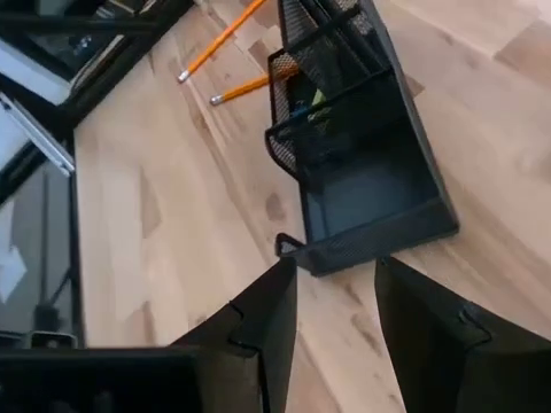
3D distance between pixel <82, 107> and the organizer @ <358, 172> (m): 0.559
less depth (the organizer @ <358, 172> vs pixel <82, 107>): organizer @ <358, 172>
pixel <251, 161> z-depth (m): 0.363
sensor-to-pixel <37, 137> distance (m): 0.608
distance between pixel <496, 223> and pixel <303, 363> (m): 0.152
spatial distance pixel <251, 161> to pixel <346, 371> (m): 0.209
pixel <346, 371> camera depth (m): 0.229
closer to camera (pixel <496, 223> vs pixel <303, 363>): pixel <496, 223>
